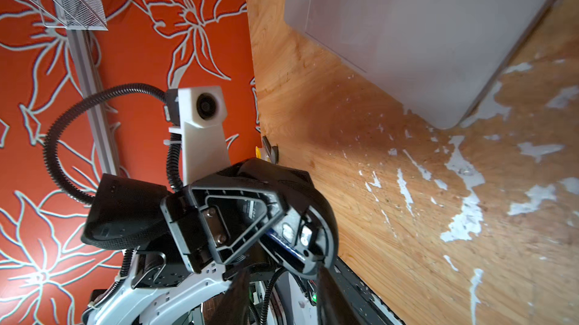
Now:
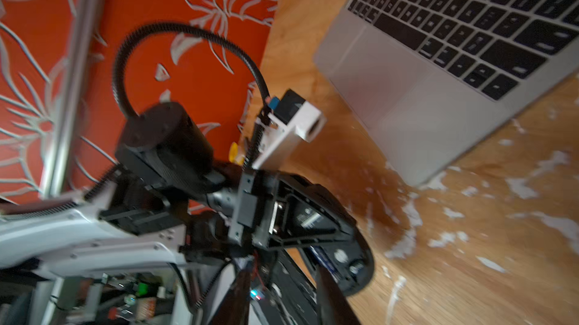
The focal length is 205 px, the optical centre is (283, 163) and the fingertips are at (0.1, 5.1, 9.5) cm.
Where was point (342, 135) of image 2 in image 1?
[341, 92]
